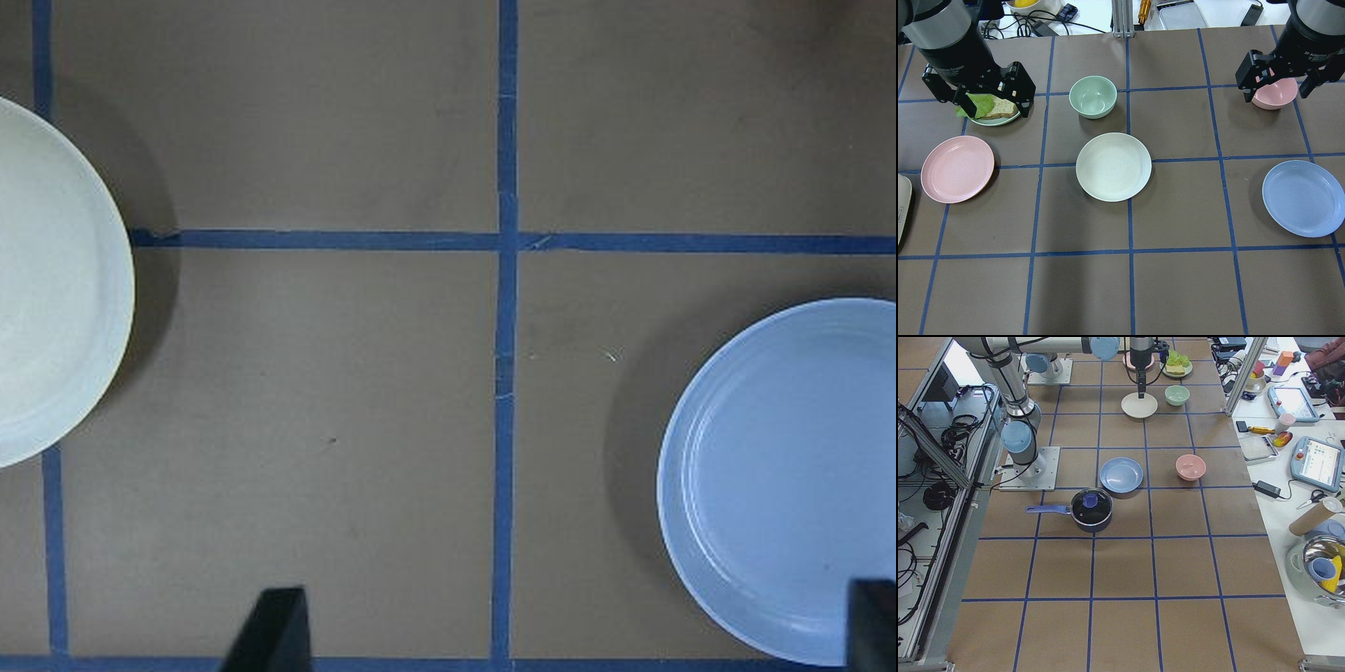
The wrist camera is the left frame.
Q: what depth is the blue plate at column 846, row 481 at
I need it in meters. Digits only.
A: 0.487
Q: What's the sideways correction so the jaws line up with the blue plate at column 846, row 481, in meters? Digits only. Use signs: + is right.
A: 0.174
